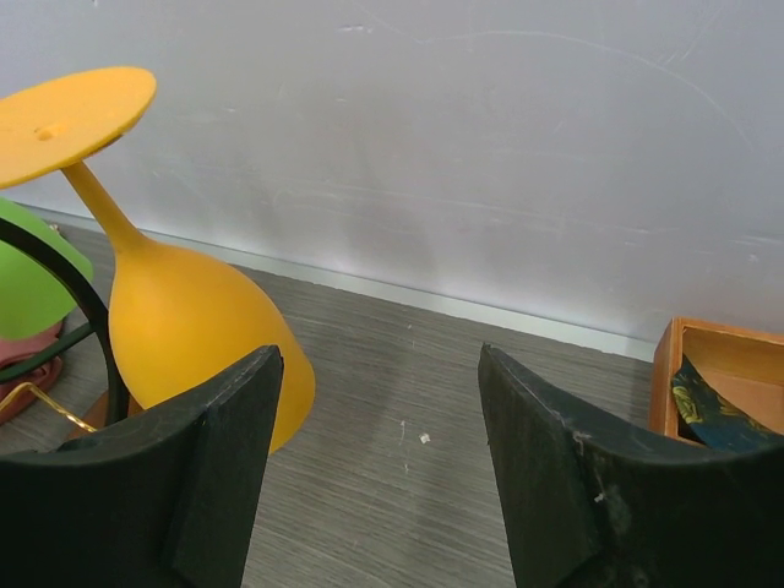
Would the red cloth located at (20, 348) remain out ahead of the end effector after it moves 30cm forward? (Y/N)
N
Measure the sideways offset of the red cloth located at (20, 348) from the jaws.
Estimate: 32cm left.
